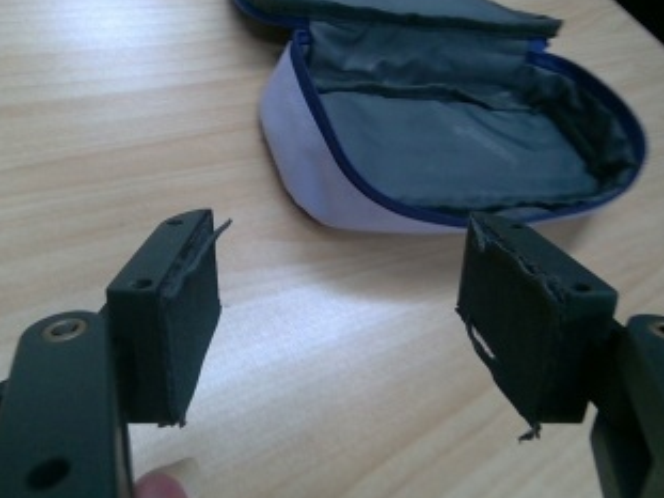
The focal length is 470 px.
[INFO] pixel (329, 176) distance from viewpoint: 19.8 cm.
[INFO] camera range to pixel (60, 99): 21.2 cm.
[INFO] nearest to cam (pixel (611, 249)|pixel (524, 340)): Pixel (524, 340).
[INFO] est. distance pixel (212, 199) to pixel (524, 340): 16.0 cm.
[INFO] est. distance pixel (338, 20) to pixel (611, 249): 21.4 cm.
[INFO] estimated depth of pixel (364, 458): 17.4 cm.
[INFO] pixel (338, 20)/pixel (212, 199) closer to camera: Pixel (212, 199).
